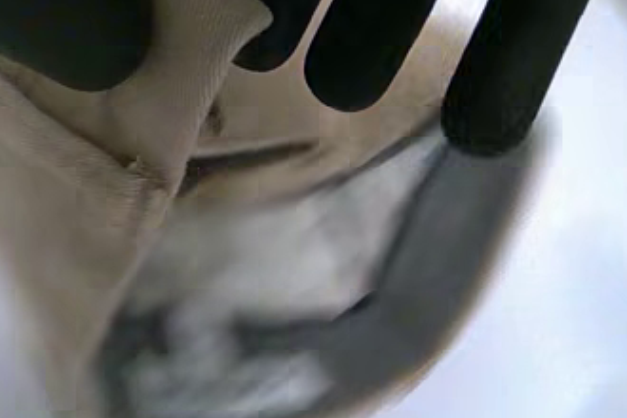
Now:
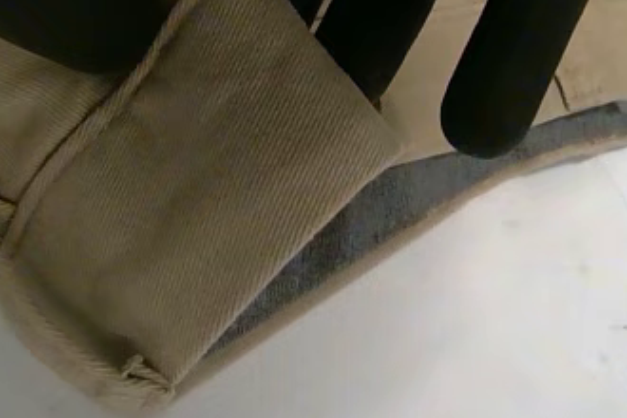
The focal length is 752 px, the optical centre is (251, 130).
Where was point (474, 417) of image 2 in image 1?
out of view
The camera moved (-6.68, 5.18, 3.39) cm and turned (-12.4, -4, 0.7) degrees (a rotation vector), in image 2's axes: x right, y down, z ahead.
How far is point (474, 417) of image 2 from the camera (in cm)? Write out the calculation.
Same point in image 1: out of view, so can't triangulate
Depth: about 17.7 cm
